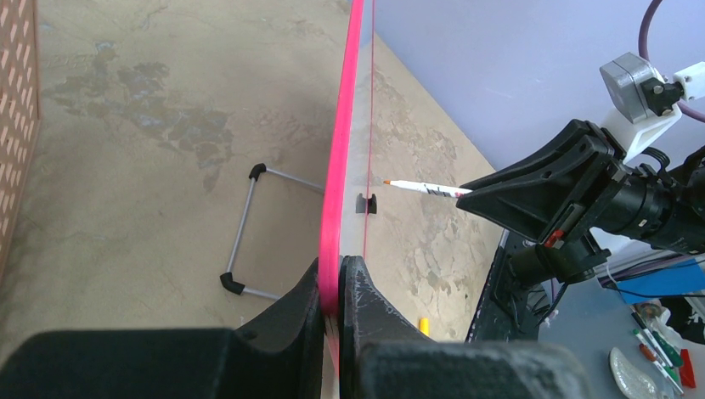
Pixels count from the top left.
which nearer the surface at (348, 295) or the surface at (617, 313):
The surface at (348, 295)
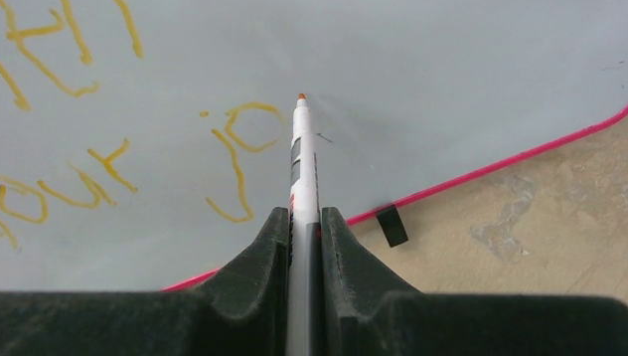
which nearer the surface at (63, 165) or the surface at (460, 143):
The surface at (63, 165)
